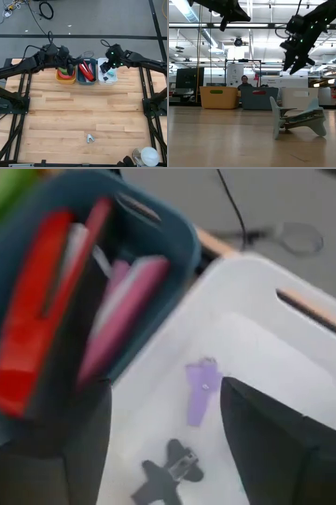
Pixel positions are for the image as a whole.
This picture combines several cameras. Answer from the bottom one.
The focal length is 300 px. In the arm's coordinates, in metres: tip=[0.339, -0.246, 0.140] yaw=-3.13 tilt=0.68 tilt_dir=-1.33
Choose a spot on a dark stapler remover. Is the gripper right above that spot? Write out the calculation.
Dark stapler remover: at (171, 467)
Going straight down, the gripper lands at: (185, 414)
Error right in the picture ~ -0.012 m
Error up in the picture ~ -0.042 m
Picture right, in the arm's axes = (cos(yaw), sin(yaw)) = (cos(-3.13), sin(-3.13)) = (-1.000, -0.012)
Picture up, in the arm's axes = (-sin(yaw), cos(yaw)) = (0.012, -1.000)
Move = error right * picture right + error up * picture up = -0.012 * (-1.000, -0.012) + (-0.042) * (0.012, -1.000) = (0.011, 0.042) m
Goal = tip + move = (0.339, -0.246) + (0.011, 0.042) = (0.350, -0.204) m
Length of the move = sqrt(0.011**2 + 0.042**2) = 0.043 m
Lined up (within 0.02 m)? 0.043 >= 0.02, so no
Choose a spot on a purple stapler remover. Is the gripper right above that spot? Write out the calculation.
Purple stapler remover: at (202, 389)
Going straight down, the gripper lands at: (185, 414)
Error right in the picture ~ 0.014 m
Error up in the picture ~ 0.019 m
Picture right, in the arm's axes = (cos(yaw), sin(yaw)) = (cos(-3.13), sin(-3.13)) = (-1.000, -0.012)
Picture up, in the arm's axes = (-sin(yaw), cos(yaw)) = (0.012, -1.000)
Move = error right * picture right + error up * picture up = 0.014 * (-1.000, -0.012) + 0.019 * (0.012, -1.000) = (-0.014, -0.019) m
Goal = tip + move = (0.339, -0.246) + (-0.014, -0.019) = (0.325, -0.265) m
Length of the move = sqrt((-0.014)**2 + (-0.019)**2) = 0.024 m
Lined up (within 0.02 m)? 0.024 >= 0.02, so no
